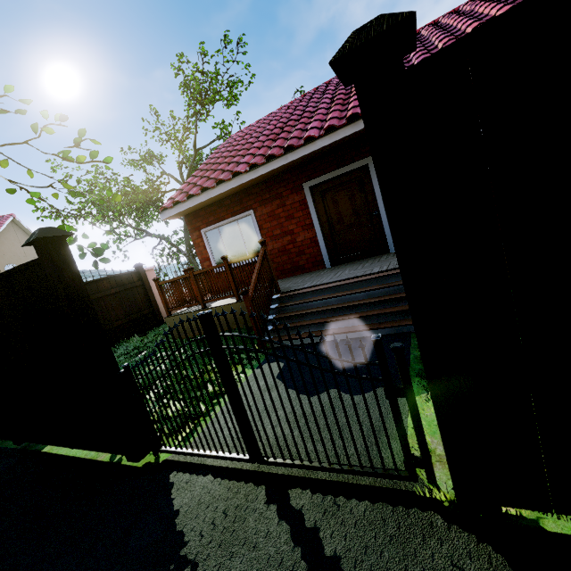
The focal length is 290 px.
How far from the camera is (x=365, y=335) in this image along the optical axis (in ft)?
14.6

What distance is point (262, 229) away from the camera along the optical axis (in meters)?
8.05

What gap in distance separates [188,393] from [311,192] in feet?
19.3

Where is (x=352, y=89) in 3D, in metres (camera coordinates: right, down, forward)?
(1.72, -5.01, 7.30)

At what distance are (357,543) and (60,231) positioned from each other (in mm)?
3570

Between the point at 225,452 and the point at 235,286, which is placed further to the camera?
the point at 235,286

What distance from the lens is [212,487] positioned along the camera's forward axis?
2.53 metres

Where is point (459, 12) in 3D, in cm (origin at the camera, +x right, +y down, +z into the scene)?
(470, -741, 773)

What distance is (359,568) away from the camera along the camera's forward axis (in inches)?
63.5

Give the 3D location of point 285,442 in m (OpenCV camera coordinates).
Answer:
(0.00, 1.29, 2.35)

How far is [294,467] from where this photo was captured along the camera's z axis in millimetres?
2363

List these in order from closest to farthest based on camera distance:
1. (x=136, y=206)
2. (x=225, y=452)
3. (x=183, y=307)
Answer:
1. (x=225, y=452)
2. (x=183, y=307)
3. (x=136, y=206)

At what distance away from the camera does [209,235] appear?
8.91m

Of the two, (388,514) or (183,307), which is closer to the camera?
(388,514)

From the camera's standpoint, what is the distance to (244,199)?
8.04m

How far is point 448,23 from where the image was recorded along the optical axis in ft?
25.1

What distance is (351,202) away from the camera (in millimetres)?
6930

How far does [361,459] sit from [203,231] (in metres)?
7.91

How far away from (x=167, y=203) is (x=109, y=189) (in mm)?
7091

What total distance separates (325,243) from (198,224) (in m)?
4.12

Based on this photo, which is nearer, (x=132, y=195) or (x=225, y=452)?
(x=225, y=452)

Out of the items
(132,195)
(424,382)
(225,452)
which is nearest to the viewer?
(225,452)

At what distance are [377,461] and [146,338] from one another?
8.65 metres
